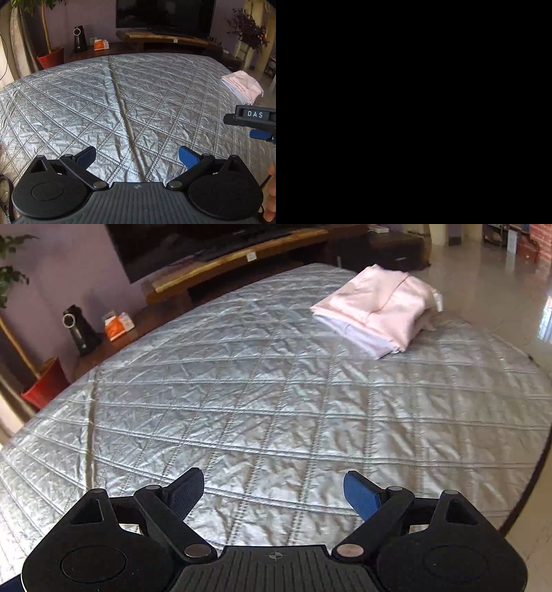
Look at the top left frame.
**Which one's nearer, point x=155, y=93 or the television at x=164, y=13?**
Point x=155, y=93

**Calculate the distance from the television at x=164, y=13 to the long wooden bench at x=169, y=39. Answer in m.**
0.289 meters

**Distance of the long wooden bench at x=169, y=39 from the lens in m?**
0.940 meters

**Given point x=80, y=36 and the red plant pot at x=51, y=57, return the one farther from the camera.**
Point x=80, y=36

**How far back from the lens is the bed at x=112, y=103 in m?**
0.301 meters

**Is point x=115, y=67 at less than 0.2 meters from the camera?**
No

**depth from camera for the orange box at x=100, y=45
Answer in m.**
0.951 meters

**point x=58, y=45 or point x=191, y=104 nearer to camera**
Point x=191, y=104

